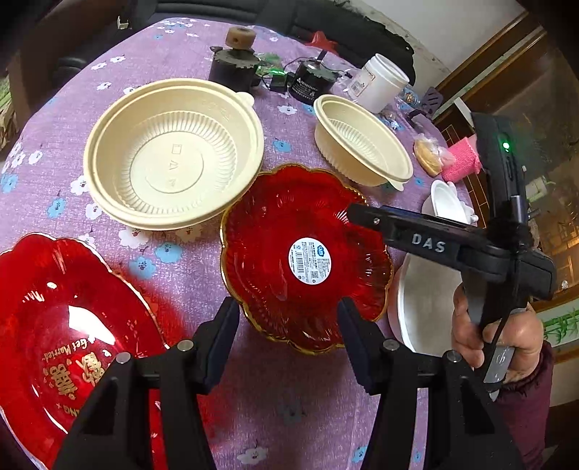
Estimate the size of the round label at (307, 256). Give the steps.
True span ≈ 4.4 cm
Opposite edges: (298, 239), (320, 282)
Apparent span = √((320 - 298)² + (282 - 239)²) = 48 px
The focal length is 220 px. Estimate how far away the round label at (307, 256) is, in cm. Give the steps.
Distance = focal length · true span / apparent span = 220 · 4.4 / 48 = 20.2 cm
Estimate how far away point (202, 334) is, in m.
0.082
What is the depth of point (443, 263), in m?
0.104
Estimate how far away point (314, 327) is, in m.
0.167
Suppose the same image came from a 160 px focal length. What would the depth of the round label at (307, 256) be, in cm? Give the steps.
Distance = focal length · true span / apparent span = 160 · 4.4 / 48 = 14.7 cm
